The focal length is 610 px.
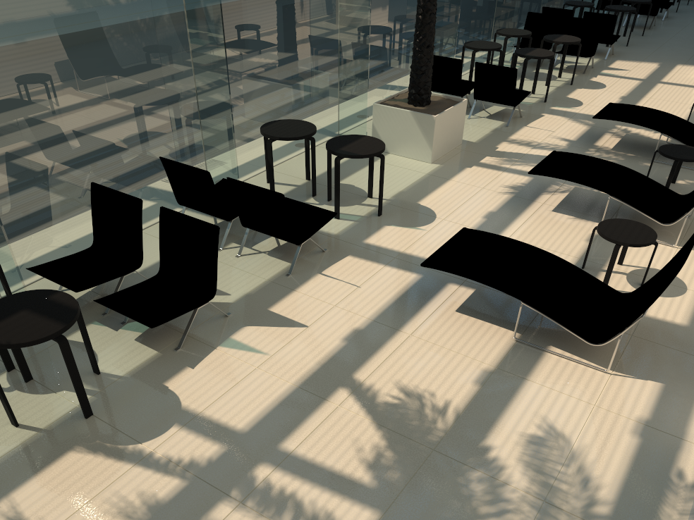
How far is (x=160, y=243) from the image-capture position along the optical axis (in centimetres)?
569

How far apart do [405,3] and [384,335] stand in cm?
700

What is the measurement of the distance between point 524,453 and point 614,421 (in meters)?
0.83

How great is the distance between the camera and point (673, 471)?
4079 mm

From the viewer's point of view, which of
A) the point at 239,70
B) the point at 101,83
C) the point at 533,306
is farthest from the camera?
the point at 239,70

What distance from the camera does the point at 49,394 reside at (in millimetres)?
4697

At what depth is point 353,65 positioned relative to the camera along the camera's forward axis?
30.9 ft

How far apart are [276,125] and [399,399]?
4.40 metres

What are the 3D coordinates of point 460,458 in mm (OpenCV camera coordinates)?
(805, 1384, 4159)

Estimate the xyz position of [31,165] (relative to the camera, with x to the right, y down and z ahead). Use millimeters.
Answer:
(-2884, -845, 5874)

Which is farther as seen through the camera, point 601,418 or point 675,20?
point 675,20

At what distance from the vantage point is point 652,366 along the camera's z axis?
510cm

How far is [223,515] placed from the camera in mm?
3701

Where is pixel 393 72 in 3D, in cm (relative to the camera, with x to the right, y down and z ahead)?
(77, -305, 1091)

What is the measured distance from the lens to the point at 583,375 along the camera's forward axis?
498cm

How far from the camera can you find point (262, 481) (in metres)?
3.96

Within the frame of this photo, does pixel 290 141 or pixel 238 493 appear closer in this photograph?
pixel 238 493

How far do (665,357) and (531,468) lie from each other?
6.34 ft

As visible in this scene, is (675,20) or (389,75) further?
(675,20)

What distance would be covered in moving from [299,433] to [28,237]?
3466 millimetres

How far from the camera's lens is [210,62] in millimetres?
7056

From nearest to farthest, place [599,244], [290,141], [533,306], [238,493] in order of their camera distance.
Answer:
[238,493]
[533,306]
[599,244]
[290,141]

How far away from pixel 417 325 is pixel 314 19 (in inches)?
198
